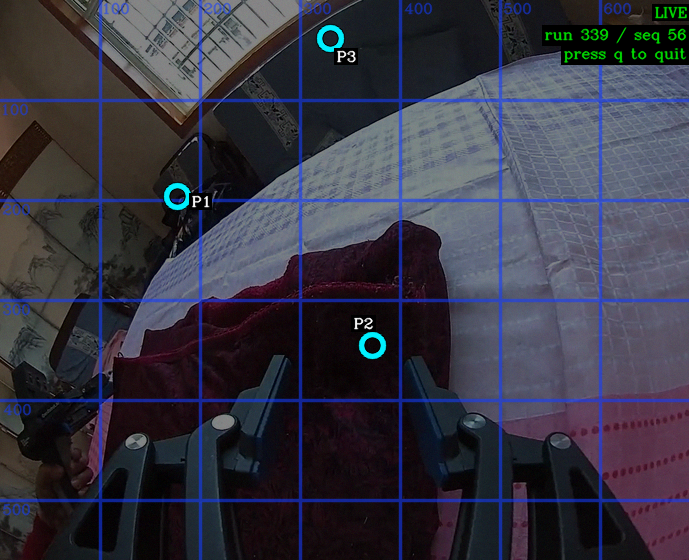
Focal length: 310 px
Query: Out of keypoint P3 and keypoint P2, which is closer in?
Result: keypoint P2
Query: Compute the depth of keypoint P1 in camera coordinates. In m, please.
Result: 1.573
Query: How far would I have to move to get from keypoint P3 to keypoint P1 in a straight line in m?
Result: 1.233
